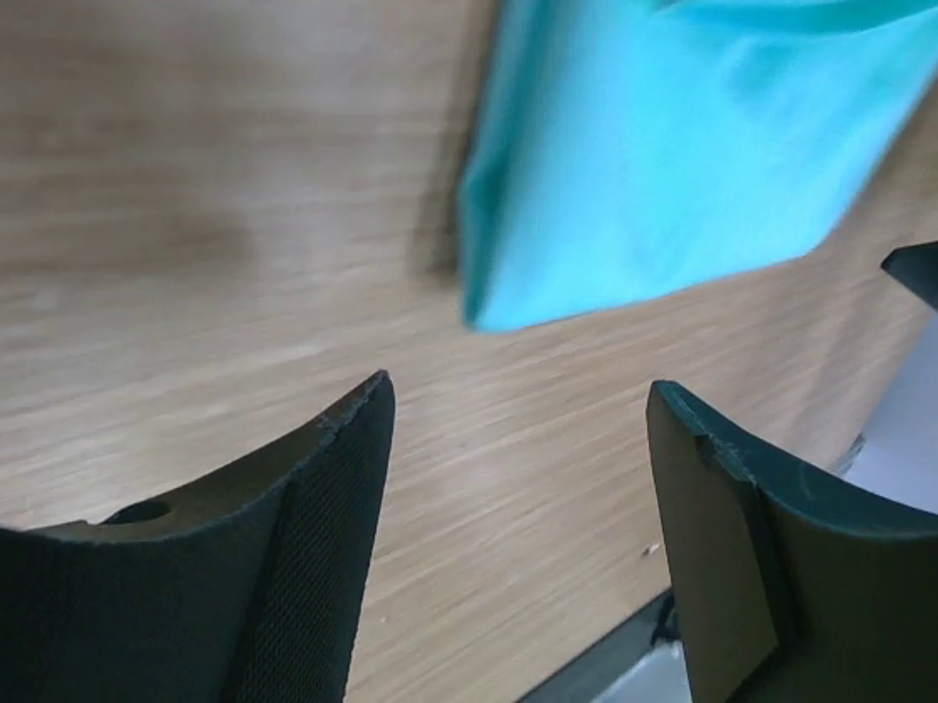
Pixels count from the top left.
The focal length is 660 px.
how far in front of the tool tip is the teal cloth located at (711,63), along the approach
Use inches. 3.8
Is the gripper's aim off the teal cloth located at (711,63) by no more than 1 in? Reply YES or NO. NO
